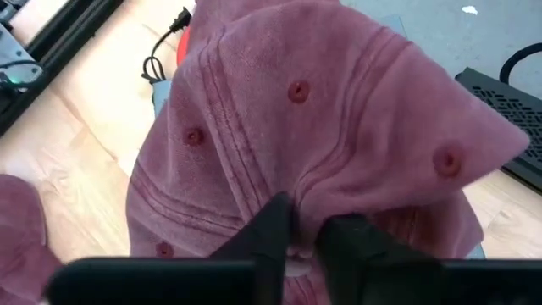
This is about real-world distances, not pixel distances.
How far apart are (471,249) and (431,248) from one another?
0.026m

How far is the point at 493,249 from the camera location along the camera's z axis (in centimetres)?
28.4

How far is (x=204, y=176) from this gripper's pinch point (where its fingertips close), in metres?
0.041

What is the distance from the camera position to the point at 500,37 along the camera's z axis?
114.6 cm

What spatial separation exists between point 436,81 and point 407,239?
2.28 inches

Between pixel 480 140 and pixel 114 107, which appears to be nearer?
pixel 480 140

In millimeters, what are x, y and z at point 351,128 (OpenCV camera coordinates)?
(26, -9, 89)

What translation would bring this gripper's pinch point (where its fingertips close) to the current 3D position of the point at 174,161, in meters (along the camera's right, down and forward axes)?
(-0.053, -0.016, 0.009)

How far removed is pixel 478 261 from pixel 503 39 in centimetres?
153.6

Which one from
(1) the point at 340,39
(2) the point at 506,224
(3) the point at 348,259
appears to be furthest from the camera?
(2) the point at 506,224

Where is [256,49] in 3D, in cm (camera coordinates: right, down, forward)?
(-0.6, -3.9, 10.2)

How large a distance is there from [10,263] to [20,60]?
32.3cm

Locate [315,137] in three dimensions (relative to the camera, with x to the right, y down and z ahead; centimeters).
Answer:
(1.5, -0.6, 9.5)

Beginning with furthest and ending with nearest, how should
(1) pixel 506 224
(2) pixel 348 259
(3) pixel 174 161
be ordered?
(1) pixel 506 224
(3) pixel 174 161
(2) pixel 348 259

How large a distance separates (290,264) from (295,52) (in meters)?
0.079

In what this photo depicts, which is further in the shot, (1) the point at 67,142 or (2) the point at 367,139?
(1) the point at 67,142

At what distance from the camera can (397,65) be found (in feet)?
0.273

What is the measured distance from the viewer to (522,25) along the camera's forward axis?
1137 millimetres

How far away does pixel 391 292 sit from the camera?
4.8 centimetres

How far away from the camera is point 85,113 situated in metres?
0.437

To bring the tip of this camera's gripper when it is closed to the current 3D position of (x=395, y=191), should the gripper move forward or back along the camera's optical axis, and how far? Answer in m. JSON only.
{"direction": "back", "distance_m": 0.028}

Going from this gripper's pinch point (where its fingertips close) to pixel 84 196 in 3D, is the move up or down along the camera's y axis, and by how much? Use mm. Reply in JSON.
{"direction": "down", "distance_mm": 43}

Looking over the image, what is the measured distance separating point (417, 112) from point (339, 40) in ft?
0.114

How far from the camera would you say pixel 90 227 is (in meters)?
0.389

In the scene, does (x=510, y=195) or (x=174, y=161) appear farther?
(x=510, y=195)

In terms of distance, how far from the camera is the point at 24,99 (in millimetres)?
457

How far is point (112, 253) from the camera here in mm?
373
